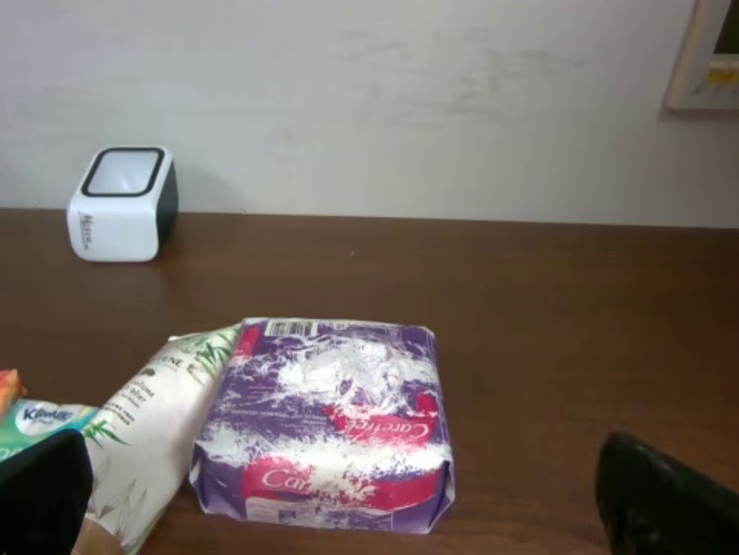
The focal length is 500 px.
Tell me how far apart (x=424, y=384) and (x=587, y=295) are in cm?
27.8

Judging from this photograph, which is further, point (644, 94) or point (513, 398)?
point (644, 94)

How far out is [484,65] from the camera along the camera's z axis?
1.792 ft

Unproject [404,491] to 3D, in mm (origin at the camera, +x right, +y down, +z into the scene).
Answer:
(16, 103, 243)

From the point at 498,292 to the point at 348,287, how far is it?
0.143 metres

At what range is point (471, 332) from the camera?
42.9 centimetres

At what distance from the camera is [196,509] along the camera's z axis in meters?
0.269

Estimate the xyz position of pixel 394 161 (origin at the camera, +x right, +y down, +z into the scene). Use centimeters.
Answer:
(2.9, -13.9, 59.9)

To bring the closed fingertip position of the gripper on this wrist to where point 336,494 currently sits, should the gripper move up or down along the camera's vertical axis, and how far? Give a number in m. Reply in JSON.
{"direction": "down", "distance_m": 0.072}

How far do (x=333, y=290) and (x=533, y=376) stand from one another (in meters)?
0.193

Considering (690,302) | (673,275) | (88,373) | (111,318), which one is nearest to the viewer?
(88,373)

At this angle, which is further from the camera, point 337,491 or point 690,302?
point 690,302

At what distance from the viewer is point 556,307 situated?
1.545 feet

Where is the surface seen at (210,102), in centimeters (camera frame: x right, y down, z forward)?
(-18.3, -20.0, 56.0)

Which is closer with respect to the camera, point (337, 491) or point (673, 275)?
point (337, 491)

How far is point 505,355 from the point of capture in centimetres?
40.4

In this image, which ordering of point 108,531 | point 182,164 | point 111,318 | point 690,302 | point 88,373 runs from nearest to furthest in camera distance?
1. point 108,531
2. point 88,373
3. point 111,318
4. point 690,302
5. point 182,164

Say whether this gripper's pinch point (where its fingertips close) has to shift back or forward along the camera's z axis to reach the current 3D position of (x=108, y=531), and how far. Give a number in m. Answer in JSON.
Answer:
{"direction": "forward", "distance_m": 0.118}

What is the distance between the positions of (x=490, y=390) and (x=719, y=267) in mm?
356

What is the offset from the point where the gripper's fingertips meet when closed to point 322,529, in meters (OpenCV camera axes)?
(-0.018, 0.099, 0.169)

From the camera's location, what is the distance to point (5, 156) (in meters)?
0.587

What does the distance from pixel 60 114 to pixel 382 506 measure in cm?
57.5

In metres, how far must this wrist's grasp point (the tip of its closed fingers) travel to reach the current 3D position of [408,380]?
0.189

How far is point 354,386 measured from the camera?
0.272m

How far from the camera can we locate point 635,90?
56.1 centimetres

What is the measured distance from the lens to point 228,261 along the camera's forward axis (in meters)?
0.517

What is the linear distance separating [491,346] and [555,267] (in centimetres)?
17.1
